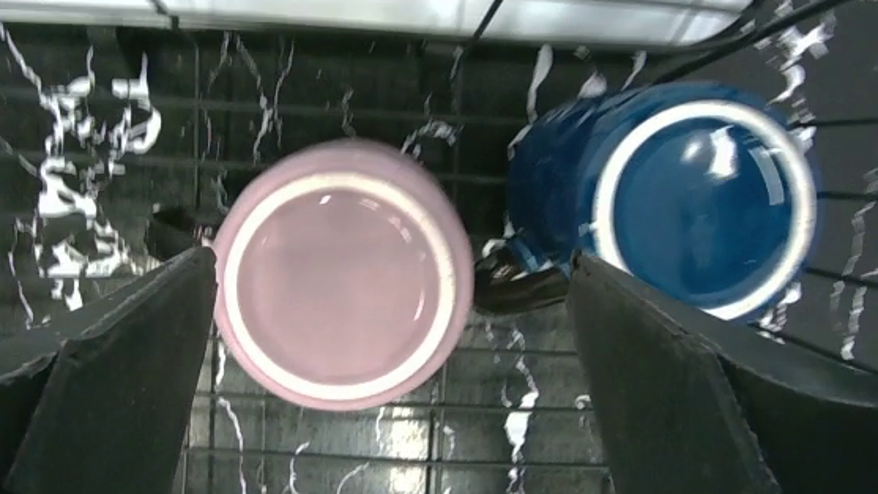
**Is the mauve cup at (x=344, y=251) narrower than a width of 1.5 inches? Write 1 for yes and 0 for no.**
0

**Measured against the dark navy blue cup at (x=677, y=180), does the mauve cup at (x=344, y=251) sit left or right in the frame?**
Left

